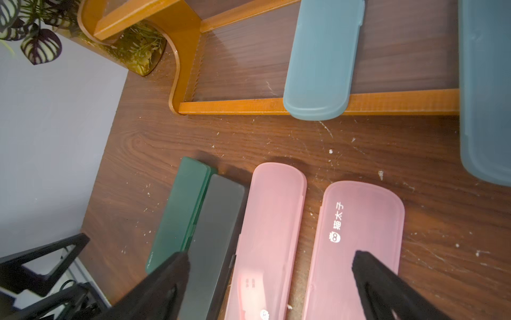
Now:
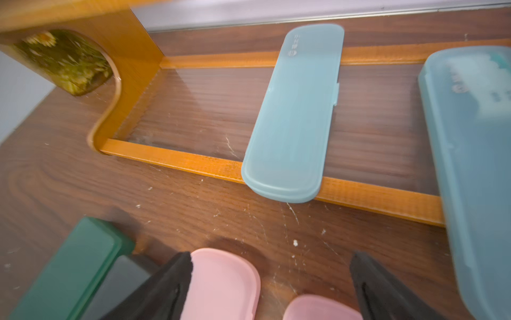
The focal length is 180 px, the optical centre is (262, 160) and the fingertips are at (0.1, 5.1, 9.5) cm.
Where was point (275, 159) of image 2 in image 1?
[308, 88]
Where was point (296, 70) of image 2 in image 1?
out of view
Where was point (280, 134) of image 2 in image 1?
[311, 65]
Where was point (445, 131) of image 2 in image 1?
[472, 24]
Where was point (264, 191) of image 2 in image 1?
[302, 114]
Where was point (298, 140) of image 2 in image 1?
[326, 67]
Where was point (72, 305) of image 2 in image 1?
[194, 203]
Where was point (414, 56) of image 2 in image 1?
out of view
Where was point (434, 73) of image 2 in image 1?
out of view
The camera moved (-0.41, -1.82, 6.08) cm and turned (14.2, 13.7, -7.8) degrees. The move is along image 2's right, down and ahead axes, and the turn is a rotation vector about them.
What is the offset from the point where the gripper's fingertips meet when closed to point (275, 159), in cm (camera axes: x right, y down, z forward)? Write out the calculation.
Match in image 1: (308, 88)
Lens distortion: small, but non-square pixels can throw off triangulation
Depth by eye ≈ 16.3 cm
Right of the camera = (x - centre x) × depth / focal length = (275 - 262) × 16.3 / 180 = 1.2 cm
Down from the camera = (y - centre y) × depth / focal length = (159 - 160) × 16.3 / 180 = -0.1 cm
Offset = (right, down, depth) - fingertips = (1.2, -0.1, 16.3) - (0.1, 5.1, 9.5) = (1.1, -5.2, 6.8) cm
Would closing now pinch that exact spot? no
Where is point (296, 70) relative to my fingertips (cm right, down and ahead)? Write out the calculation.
Match in image 1: out of view, so can't triangulate
Depth by eye ≈ 20.8 cm
Right of the camera ≈ 4.0 cm
Down from the camera ≈ -9.8 cm
Offset = (right, down, depth) - fingertips = (4.0, -9.8, 20.8) - (0.1, 5.1, 9.5) = (3.9, -14.9, 11.3) cm
Would closing now pinch that exact spot? no
